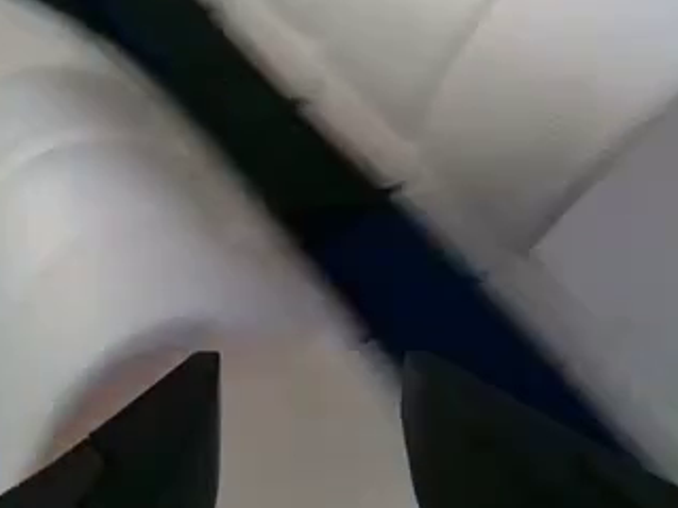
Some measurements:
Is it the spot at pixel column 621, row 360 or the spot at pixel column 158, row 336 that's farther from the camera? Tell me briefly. The spot at pixel column 621, row 360, it's more distant.
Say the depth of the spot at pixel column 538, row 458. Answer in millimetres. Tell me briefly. 74 mm from the camera.
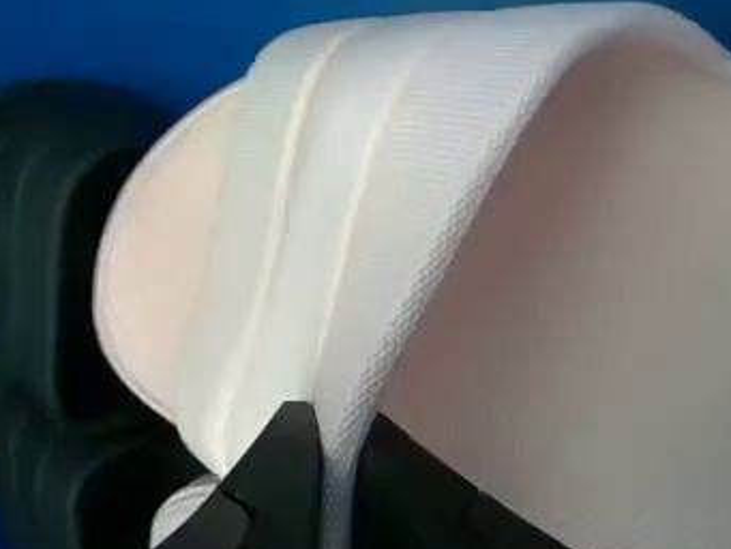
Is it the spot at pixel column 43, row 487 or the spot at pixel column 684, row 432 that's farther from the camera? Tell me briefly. The spot at pixel column 43, row 487, it's more distant.
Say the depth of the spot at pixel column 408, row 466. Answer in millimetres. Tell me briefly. 82 mm from the camera.
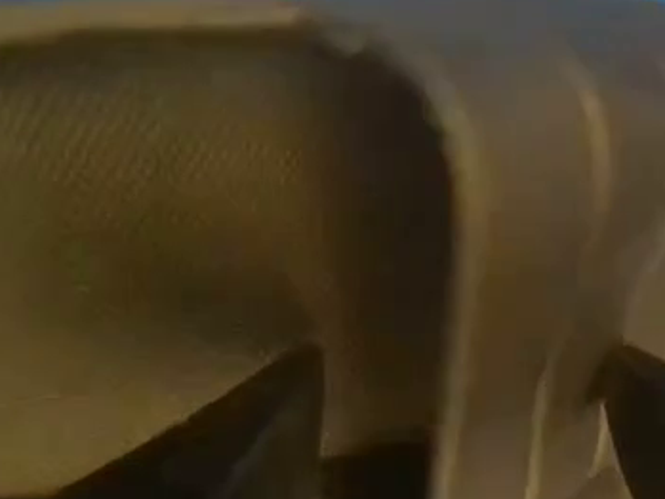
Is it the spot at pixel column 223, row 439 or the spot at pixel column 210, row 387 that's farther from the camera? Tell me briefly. The spot at pixel column 210, row 387, it's more distant.
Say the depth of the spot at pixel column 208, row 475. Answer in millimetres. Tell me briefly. 62 mm from the camera.
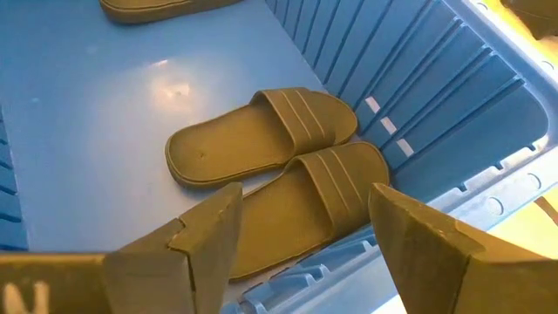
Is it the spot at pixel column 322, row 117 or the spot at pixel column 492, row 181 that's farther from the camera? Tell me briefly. The spot at pixel column 322, row 117, it's more distant.
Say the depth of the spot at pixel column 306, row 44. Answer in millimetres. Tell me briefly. 409 mm from the camera.
